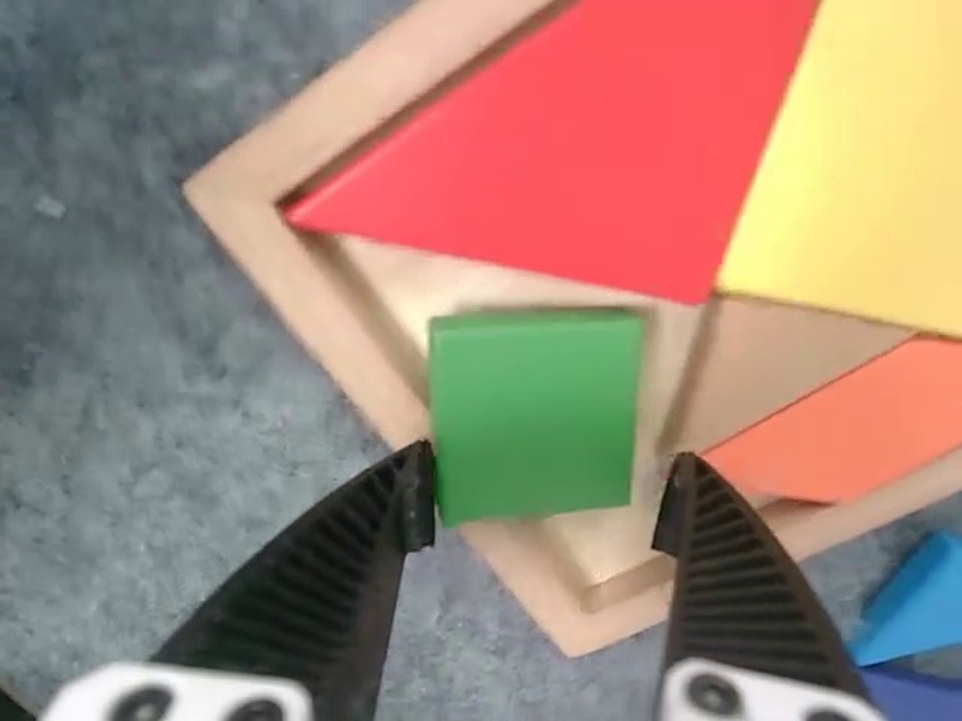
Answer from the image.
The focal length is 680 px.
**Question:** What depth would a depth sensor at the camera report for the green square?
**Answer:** around 11.6 cm

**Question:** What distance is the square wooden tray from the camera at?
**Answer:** around 12.2 cm

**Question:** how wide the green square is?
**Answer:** around 3.6 cm

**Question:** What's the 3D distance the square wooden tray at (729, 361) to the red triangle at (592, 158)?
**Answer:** around 4.5 cm

